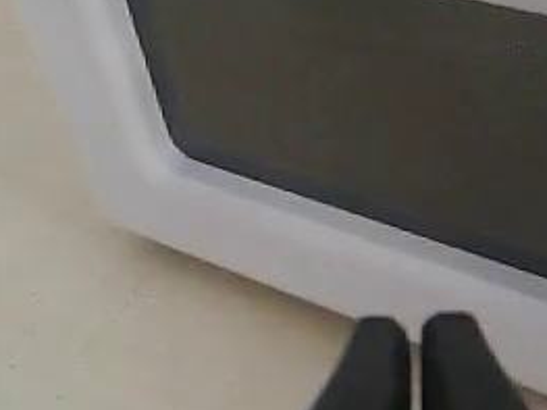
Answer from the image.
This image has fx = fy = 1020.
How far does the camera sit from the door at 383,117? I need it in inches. 14.5
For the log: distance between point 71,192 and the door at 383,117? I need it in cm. 27.7
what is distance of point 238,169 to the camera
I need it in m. 0.455
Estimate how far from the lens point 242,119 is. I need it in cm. 42.7
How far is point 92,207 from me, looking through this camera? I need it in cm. 58.6
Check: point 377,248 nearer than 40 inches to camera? Yep
